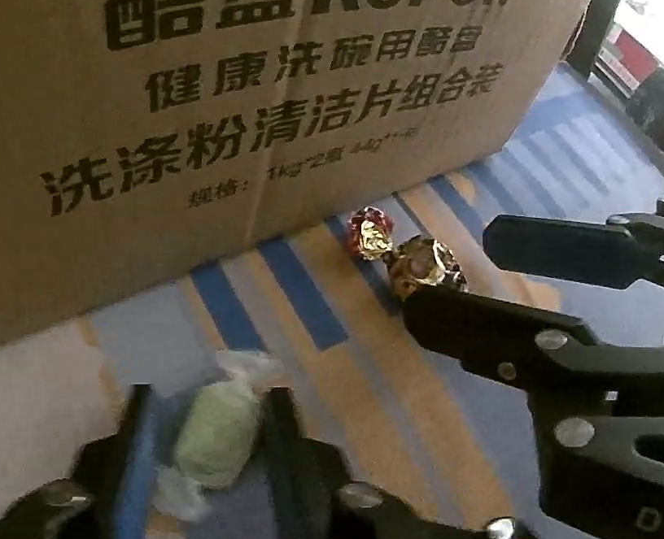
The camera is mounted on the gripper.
Input: Between point (346, 66) and point (386, 219), which is at greater depth?
Output: point (386, 219)
Input: Which of point (162, 390) or point (615, 472) is the shorter distance from the camera?
Output: point (615, 472)
Input: Give me the direct distance from point (615, 472) to point (162, 390). Measure in centimeters. Round it.
Output: ~11cm
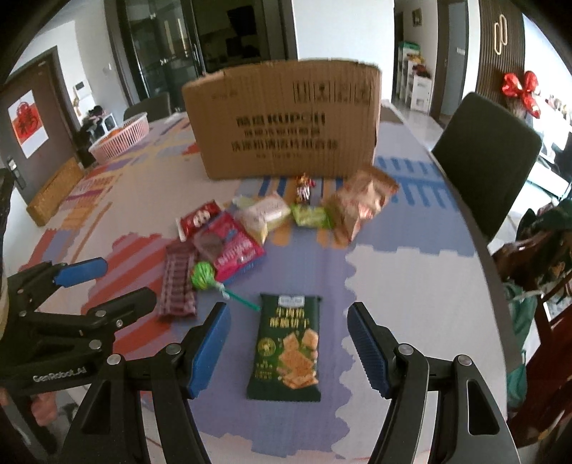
Input: Between point (421, 132) and point (349, 359), which is at greater depth?
Output: point (421, 132)
Input: Which of point (410, 323) or point (400, 348) is the shorter distance from the camera?
Output: point (400, 348)
Input: Give me the direct distance from point (434, 315) to point (174, 106). Measure in centimeters. Round it.
Output: ~215cm
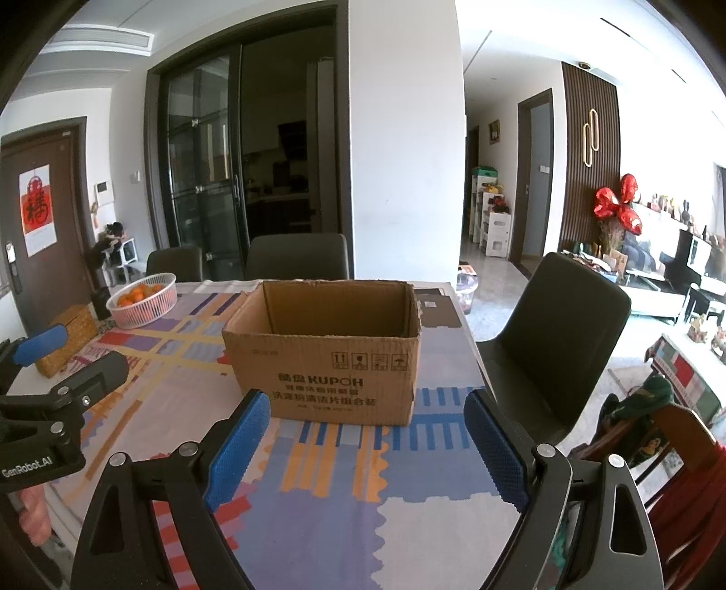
Input: Between point (505, 157) and point (559, 167), which is at greater depth?
Output: point (505, 157)
Input: Which of point (340, 118) or point (245, 251) is the shorter distance from the camera?
Output: point (340, 118)
Input: Give me the direct distance from point (505, 157) to point (559, 167). Measure in centimeters. Round it.
Output: ~147cm
